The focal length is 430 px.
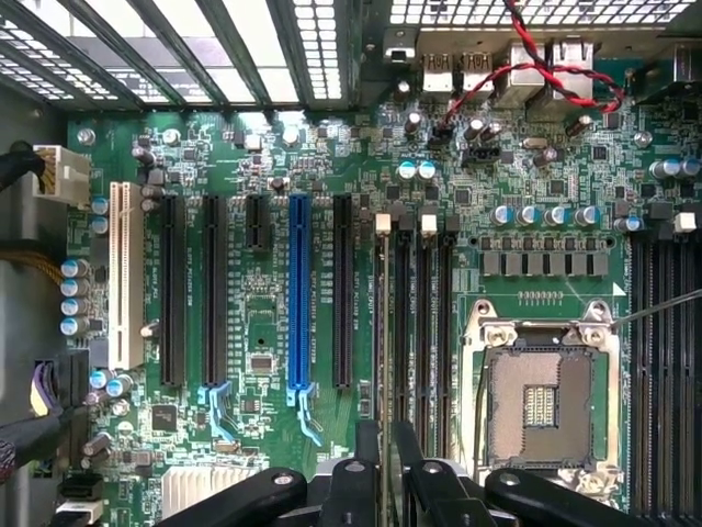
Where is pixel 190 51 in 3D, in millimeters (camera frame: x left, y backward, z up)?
(59, -157, 80)

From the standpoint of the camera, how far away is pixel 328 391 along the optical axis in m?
0.210

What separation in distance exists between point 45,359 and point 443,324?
0.589 feet

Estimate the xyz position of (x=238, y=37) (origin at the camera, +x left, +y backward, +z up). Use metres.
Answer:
(0.038, -0.147, 0.079)

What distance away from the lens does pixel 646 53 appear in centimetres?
19.0

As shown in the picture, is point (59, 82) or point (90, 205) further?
point (90, 205)

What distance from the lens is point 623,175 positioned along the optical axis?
0.686 feet

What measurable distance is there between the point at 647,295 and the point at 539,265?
0.182 feet

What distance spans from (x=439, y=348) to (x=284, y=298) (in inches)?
3.10

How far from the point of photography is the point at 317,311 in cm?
21.2

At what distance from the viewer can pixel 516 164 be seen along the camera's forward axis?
0.210 metres

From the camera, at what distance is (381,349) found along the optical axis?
20.9 centimetres

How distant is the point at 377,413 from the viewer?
21.0cm

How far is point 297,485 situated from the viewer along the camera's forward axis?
9.3 cm

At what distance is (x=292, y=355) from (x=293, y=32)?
0.437 feet
